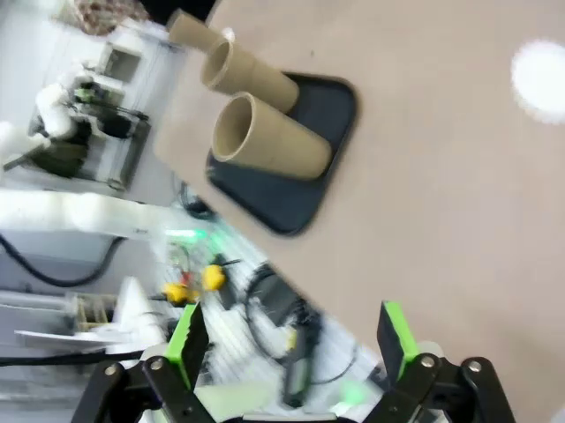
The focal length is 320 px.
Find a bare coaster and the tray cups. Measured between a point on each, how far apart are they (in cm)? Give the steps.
Bare coaster: at (538, 75), depth ≈ 25.6 cm
Tray cups: at (268, 145), depth ≈ 37.4 cm
Difference across the image ≈ 32.4 cm
Depth difference = 37.4 − 25.6 = 11.8 cm
Total distance = √(difference across the image² + depth difference²) = √(32.4² + 11.8²) = 34.5 cm
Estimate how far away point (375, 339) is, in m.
0.37
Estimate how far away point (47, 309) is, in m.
2.79
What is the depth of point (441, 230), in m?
0.34
